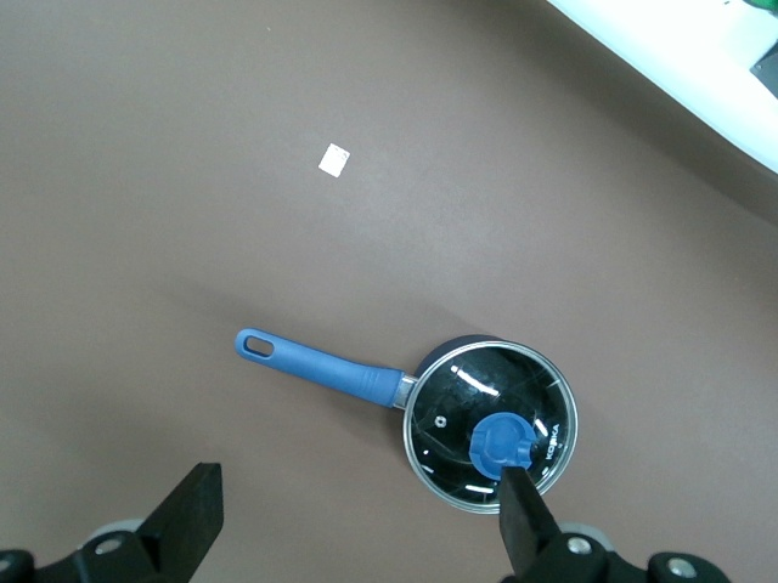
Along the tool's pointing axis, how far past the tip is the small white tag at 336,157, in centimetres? The remaining forward travel before the fingers are even with the small white tag at 336,157 is 37.4 centimetres.
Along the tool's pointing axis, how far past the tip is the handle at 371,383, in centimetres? The remaining forward travel before the fingers are even with the handle at 371,383 is 28.0 centimetres.
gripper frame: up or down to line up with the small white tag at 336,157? To aim directly at the small white tag at 336,157, the end effector must shift, in its own frame, up.
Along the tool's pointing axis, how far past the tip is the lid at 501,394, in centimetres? The remaining forward travel before the fingers are even with the lid at 501,394 is 31.9 centimetres.
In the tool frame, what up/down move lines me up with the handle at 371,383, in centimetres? The TCP, moving up or down in the gripper frame to center on the handle at 371,383, needs to go 4.4 centimetres down.
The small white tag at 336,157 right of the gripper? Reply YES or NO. NO
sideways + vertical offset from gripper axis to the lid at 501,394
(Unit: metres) The sideways and vertical offset from the gripper's axis to the lid at 501,394 is 0.122 metres to the right and 0.067 metres down.
